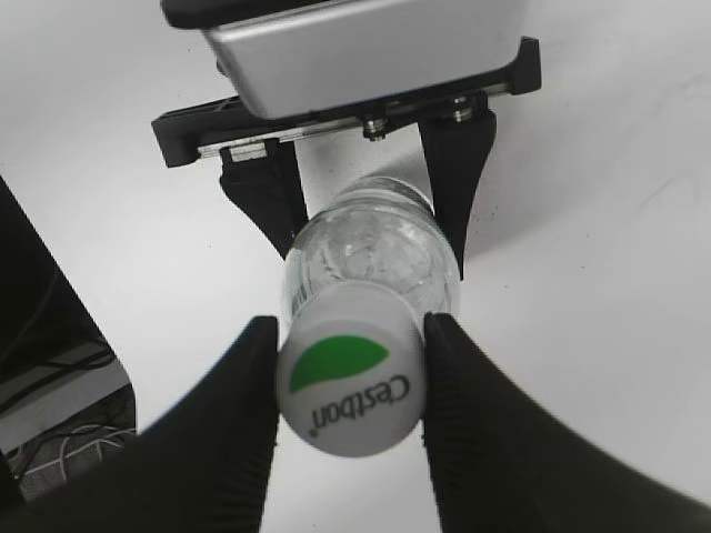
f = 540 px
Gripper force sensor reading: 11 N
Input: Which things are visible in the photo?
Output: The photo shows a clear bottle with a white cap, dark gripper fingers at the bottom, a second gripper with black fingers at the top, a white surface, and some cables at the left.
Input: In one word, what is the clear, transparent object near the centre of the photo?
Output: Bottle
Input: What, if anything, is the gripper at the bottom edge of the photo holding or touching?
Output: The gripper's dark fingers appear to be closed around the cap of a bottle.
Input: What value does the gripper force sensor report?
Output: The gripper force sensor reports 11 N.
